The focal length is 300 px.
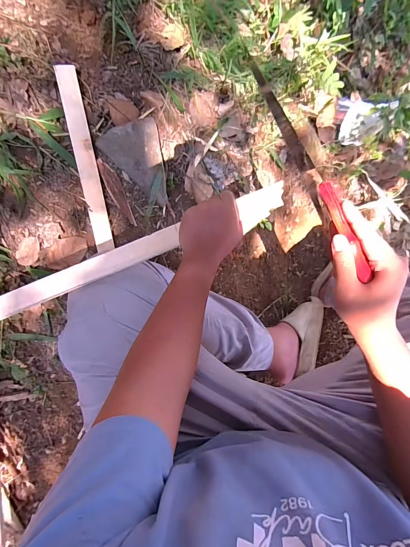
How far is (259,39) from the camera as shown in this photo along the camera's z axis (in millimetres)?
745

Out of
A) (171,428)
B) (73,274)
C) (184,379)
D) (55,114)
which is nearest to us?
(171,428)

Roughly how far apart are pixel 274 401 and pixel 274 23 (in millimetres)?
885

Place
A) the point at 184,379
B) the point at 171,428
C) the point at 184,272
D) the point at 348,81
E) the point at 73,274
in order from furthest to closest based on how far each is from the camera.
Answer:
1. the point at 348,81
2. the point at 73,274
3. the point at 184,272
4. the point at 184,379
5. the point at 171,428

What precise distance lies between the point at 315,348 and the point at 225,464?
1.481 feet

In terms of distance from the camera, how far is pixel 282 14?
29.78 inches

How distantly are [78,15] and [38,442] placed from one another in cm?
95.7

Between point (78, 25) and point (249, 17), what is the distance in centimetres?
39.2

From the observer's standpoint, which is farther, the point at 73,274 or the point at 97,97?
the point at 97,97

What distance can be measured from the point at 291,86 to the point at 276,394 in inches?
29.44

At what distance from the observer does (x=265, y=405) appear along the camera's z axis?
17.40 inches

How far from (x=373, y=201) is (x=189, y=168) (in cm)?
62.8

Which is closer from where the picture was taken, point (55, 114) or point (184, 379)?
point (184, 379)

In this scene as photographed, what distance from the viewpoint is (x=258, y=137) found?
0.76 m

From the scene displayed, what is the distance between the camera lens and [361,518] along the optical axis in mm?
265

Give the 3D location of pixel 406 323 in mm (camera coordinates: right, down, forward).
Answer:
(308, 76, 450)

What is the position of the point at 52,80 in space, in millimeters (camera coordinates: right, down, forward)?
(-300, -378, 580)

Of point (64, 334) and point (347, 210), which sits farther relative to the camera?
point (64, 334)

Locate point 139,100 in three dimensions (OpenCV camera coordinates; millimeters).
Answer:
(-140, -372, 636)

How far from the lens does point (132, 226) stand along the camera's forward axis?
674 mm

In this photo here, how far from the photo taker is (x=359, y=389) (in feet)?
1.48

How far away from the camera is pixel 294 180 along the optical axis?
858 mm

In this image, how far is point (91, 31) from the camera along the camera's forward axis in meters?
0.59
